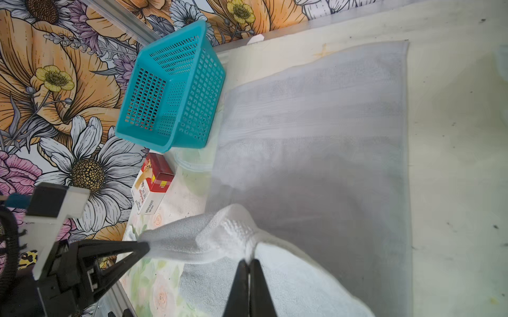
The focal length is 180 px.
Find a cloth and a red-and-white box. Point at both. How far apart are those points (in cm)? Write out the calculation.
Cloth: at (311, 163), depth ~ 27.8 cm
Red-and-white box: at (156, 175), depth ~ 46.5 cm
Difference across the image ~ 34.1 cm
Depth difference = 46.5 - 27.8 = 18.7 cm
Straight-line distance = sqrt(difference across the image**2 + depth difference**2) = sqrt(34.1**2 + 18.7**2) = 38.9 cm
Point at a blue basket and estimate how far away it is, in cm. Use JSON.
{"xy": [177, 77], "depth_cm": 57.9}
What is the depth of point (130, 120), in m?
0.556
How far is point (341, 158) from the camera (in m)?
0.254
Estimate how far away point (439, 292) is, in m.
0.178
